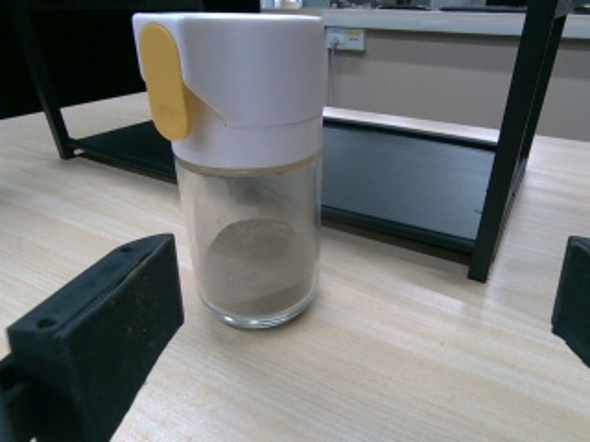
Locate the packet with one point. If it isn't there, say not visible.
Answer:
not visible
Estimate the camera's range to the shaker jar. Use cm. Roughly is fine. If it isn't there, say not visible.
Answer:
~16 cm
